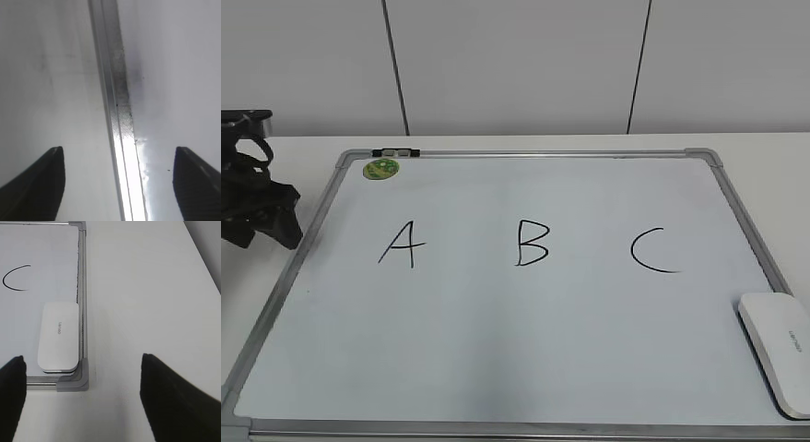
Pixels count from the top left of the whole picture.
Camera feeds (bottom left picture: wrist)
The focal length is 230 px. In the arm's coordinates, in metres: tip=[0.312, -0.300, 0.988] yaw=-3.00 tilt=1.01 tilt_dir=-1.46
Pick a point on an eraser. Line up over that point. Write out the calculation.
Eraser: pixel (58, 337)
Spot straight below the gripper: (73, 432)
Error right in the image: about -0.025 m
Error up in the image: about 0.133 m
Image right, in the arm's axes = (cos(yaw), sin(yaw)) = (cos(-3.00), sin(-3.00)) = (-0.990, -0.141)
Image up, in the arm's axes = (-sin(yaw), cos(yaw)) = (0.141, -0.990)
Move = error right * image right + error up * image up = -0.025 * (-0.990, -0.141) + 0.133 * (0.141, -0.990) = (0.044, -0.128) m
Goal = tip + move = (0.312, -0.300) + (0.044, -0.128) = (0.356, -0.428) m
Distance to move = sqrt(0.044^2 + (-0.128)^2) = 0.135 m
Already lined up (within 0.02 m)? 0.135 >= 0.02, so no
